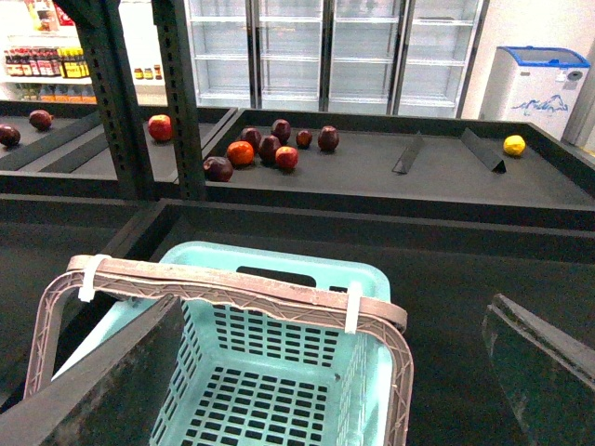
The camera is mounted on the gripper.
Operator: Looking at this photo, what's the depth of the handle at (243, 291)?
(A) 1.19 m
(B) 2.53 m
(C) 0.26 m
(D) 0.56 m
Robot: C
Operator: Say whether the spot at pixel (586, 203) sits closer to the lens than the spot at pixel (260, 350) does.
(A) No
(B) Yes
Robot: A
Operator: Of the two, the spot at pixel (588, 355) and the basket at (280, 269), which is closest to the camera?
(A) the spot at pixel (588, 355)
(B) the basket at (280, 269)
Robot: A
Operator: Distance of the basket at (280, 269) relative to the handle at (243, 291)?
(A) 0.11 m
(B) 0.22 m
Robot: B
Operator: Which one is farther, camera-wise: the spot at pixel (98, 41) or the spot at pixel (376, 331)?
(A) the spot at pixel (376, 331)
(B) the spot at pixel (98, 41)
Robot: B
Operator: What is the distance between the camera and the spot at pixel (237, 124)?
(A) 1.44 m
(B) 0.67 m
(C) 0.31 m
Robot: A
